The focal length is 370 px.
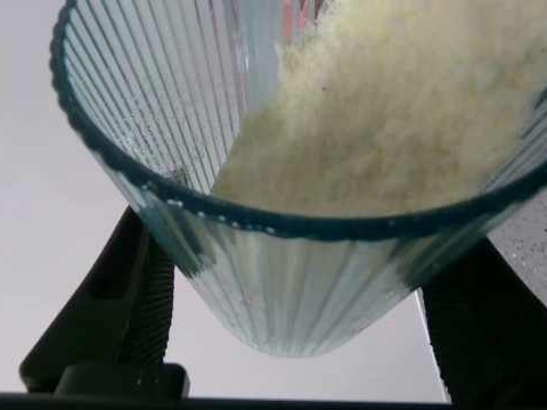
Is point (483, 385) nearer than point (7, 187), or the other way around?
point (483, 385)

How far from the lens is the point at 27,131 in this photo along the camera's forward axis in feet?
1.186

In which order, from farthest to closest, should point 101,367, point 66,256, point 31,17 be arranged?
point 66,256
point 31,17
point 101,367

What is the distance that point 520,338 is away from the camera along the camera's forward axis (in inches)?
2.88

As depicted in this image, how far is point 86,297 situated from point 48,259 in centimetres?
37.9

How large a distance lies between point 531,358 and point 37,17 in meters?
0.437

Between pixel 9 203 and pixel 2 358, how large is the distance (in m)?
0.182

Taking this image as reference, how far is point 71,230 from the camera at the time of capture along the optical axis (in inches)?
15.44

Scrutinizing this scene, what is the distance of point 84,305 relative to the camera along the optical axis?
0.242 feet

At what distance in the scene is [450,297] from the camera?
0.089 meters

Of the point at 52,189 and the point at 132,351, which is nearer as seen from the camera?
the point at 132,351

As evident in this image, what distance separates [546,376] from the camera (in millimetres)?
68

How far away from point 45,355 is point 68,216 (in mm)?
369

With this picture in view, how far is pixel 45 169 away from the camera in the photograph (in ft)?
1.224

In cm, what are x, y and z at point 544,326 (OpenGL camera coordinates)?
(5.3, -2.4, -7.4)

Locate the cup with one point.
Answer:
[279,273]

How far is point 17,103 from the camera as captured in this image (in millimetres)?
354

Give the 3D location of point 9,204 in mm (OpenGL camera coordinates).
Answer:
(-273, 1, -369)
